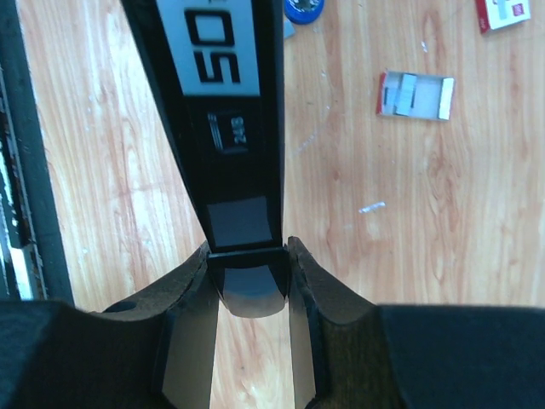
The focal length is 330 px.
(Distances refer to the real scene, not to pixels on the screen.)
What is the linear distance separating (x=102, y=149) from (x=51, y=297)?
162 millimetres

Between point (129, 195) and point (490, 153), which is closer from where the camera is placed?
point (129, 195)

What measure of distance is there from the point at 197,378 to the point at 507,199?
1.201 feet

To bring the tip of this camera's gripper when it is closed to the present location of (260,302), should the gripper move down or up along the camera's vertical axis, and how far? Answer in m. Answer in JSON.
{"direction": "down", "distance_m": 0.021}

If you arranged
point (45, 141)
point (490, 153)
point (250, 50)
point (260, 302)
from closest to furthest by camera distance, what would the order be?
point (250, 50) → point (260, 302) → point (45, 141) → point (490, 153)

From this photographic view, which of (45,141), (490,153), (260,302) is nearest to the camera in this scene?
(260,302)

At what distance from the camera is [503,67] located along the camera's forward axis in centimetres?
31.3

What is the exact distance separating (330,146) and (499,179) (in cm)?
17.6

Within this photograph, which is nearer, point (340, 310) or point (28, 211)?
point (340, 310)

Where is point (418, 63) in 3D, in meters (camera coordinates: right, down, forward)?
(0.139, -0.130, 0.307)

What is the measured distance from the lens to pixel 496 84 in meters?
0.315

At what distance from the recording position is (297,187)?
315 millimetres

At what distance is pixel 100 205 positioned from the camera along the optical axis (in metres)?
0.303

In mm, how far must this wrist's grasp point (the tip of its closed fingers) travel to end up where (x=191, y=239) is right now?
179

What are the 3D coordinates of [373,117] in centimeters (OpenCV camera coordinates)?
(9.7, -8.0, 31.1)

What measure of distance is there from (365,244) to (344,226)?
0.095 ft

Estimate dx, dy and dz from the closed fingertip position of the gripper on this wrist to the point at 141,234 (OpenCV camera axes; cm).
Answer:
(-11.4, 1.1, 16.1)

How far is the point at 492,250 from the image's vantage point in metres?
0.339

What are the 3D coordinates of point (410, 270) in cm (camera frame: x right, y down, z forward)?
(14.2, 6.9, 33.6)

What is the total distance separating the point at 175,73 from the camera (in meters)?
0.062

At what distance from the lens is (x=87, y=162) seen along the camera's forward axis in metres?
0.297

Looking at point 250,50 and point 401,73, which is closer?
point 250,50

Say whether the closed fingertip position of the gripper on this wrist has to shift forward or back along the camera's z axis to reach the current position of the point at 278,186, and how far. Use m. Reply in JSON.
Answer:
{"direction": "back", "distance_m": 0.060}

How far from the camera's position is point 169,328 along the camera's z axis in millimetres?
55

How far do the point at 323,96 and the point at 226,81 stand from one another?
0.848 ft

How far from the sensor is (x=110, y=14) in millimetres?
281

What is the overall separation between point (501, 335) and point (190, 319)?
5.6cm
